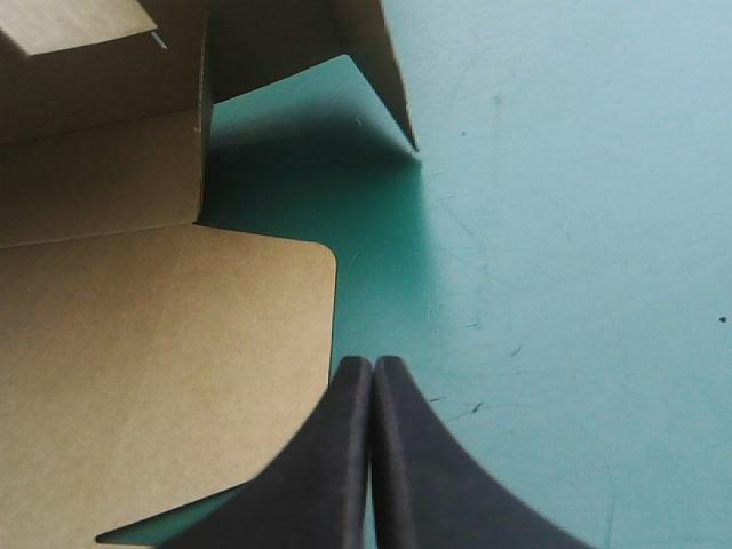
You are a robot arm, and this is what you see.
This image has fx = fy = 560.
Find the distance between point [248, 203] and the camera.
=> Roughly 36.5 centimetres from the viewpoint.
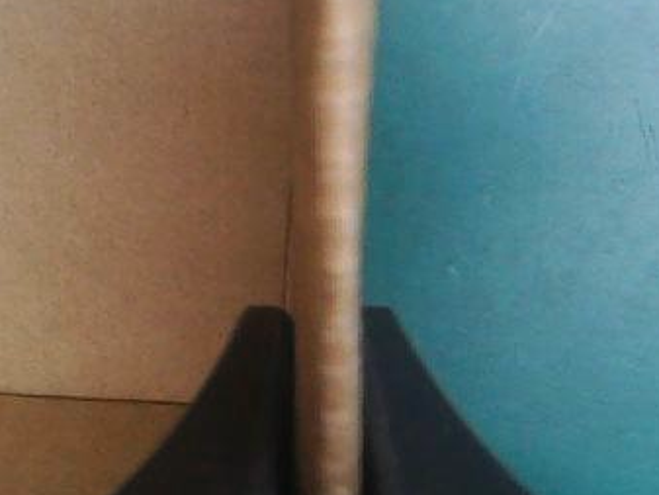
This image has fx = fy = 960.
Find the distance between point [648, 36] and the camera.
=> Roughly 18.7 centimetres from the viewpoint.
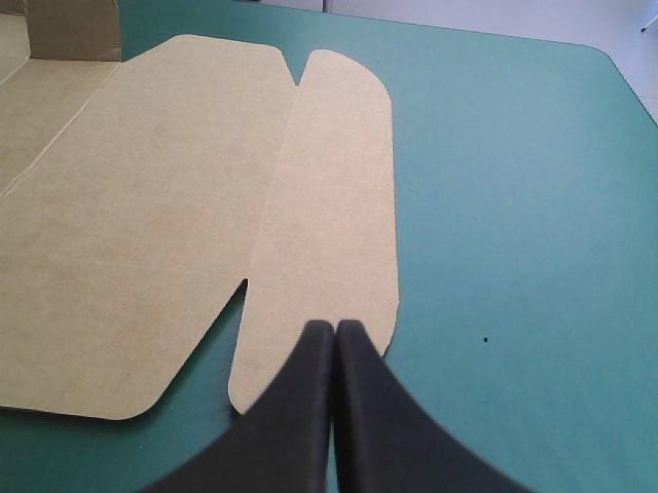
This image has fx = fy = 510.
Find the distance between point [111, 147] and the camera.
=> Roughly 43.0 centimetres from the viewpoint.
